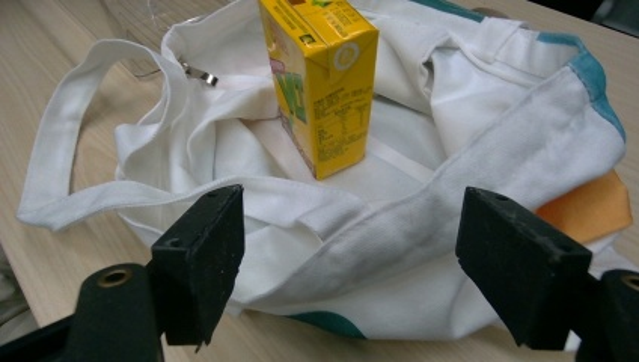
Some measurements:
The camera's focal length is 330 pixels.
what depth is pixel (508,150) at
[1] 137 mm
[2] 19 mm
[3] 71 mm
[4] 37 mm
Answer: [1] 137 mm
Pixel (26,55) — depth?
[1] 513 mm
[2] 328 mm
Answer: [2] 328 mm
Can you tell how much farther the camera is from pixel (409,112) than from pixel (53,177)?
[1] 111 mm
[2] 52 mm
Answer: [2] 52 mm
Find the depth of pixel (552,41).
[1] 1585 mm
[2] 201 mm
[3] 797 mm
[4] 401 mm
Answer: [2] 201 mm
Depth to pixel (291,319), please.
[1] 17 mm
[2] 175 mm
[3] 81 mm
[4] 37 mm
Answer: [2] 175 mm
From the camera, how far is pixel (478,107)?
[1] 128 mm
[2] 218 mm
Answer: [2] 218 mm
